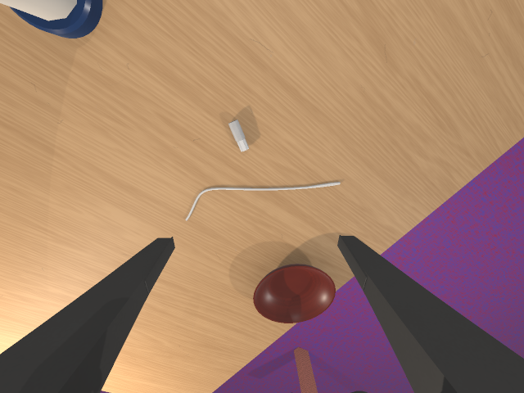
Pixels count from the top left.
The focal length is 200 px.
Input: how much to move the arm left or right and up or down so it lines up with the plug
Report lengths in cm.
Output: 2.3 centimetres left / 3.0 centimetres up.
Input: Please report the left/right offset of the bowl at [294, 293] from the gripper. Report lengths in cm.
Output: 7.4 centimetres right.
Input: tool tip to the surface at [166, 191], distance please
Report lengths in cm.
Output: 24.5 centimetres.
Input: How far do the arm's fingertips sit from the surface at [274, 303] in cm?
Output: 36.0 centimetres.
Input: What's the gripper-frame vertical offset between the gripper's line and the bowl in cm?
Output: 28.6 centimetres down.
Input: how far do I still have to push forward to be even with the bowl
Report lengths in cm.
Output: 20.3 centimetres.
